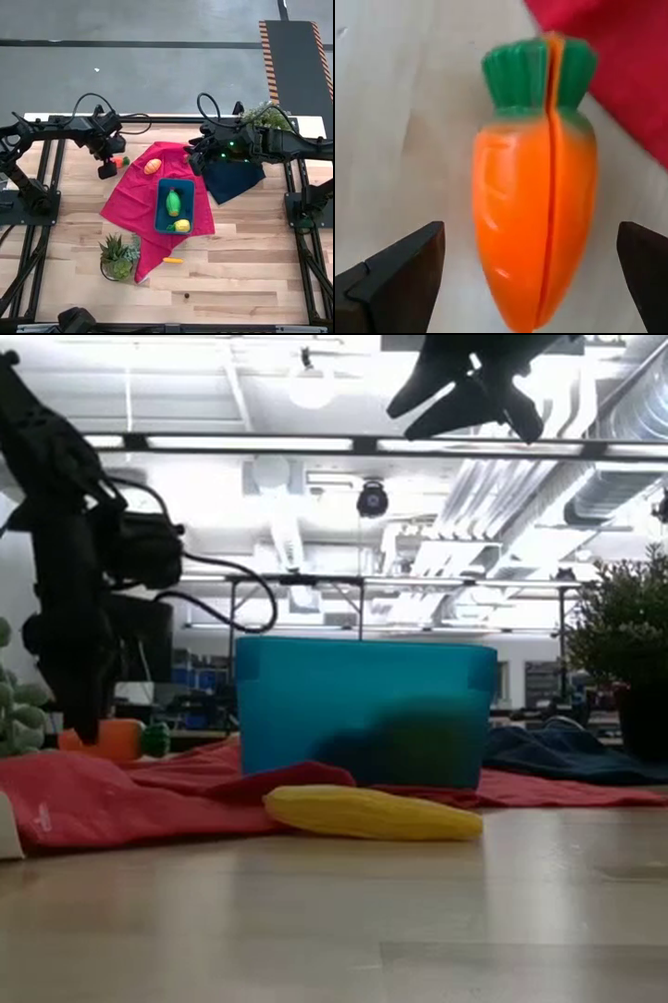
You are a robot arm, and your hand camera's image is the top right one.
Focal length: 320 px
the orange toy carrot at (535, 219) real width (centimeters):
3.6
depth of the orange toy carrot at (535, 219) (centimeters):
8.7
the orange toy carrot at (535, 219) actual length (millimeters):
85
